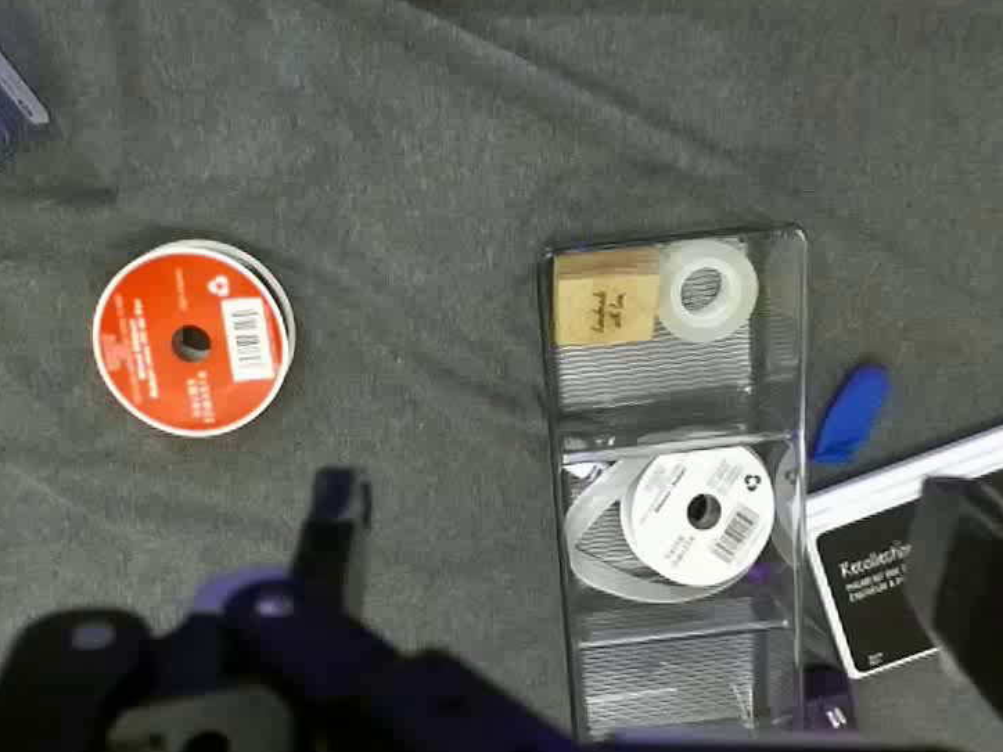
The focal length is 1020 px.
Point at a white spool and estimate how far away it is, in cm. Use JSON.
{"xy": [703, 324], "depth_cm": 53.7}
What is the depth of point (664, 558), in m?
0.568
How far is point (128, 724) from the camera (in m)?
0.101
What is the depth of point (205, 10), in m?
0.484
